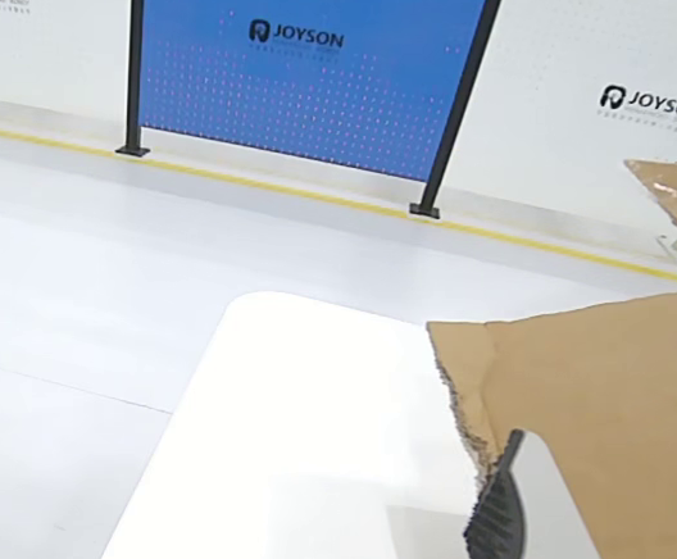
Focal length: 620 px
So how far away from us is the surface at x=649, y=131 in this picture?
I'd estimate 2.96 m.
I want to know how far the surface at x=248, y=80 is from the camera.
Around 2.95 m.
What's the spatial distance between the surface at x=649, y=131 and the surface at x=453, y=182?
Around 0.78 m, point to point.
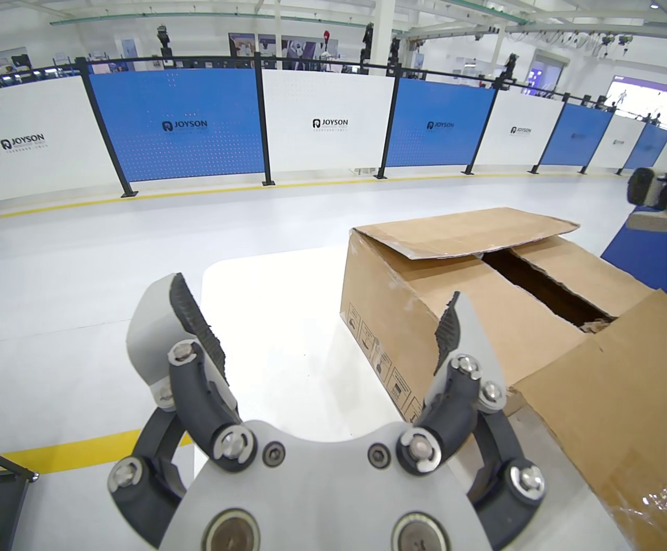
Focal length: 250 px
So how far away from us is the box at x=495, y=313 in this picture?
I'd estimate 0.22 m.
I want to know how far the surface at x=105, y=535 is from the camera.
Around 0.62 m.
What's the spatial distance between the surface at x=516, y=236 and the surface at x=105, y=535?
Around 1.22 m, point to point.
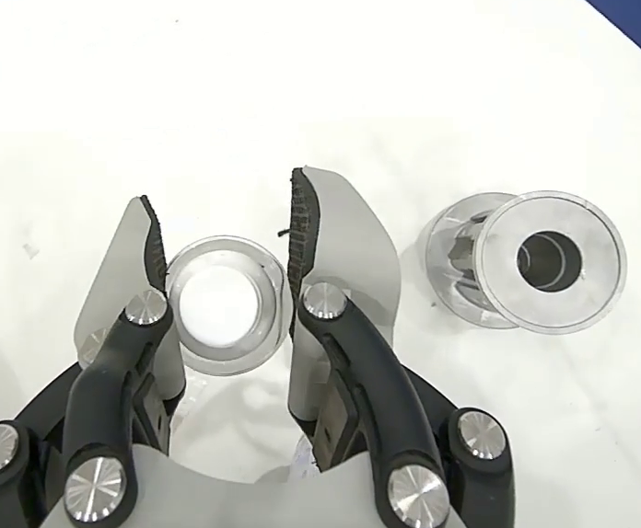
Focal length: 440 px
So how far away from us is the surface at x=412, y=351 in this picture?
I'd estimate 0.21 m.
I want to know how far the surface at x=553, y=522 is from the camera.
Around 0.21 m.
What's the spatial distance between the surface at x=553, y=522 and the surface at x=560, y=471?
Around 0.02 m, point to point.
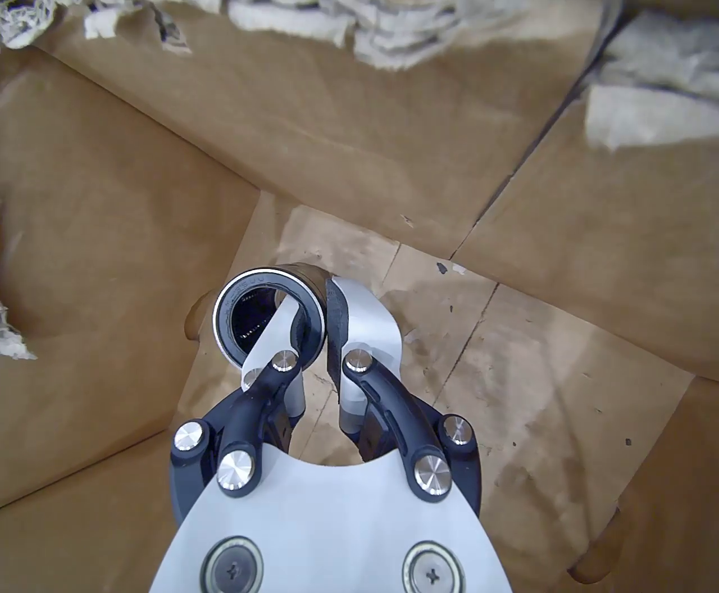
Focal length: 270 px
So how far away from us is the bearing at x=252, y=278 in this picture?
I'd estimate 0.12 m.
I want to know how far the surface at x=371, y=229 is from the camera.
Around 0.18 m.
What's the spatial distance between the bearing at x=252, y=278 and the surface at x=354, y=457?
Around 0.14 m, point to point.
